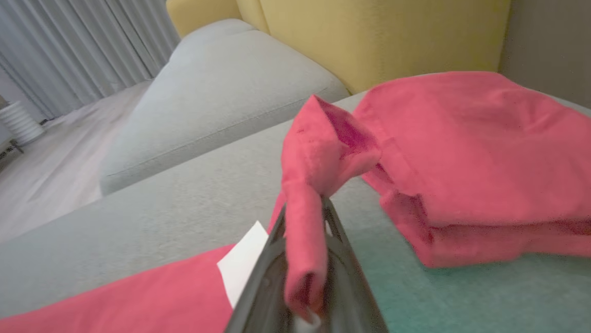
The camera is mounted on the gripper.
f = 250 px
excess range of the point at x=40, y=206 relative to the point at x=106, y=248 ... 105.4 centimetres
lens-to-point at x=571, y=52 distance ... 40.1 centimetres
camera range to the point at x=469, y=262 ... 12.0 centimetres
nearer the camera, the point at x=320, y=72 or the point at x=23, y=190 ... the point at x=320, y=72
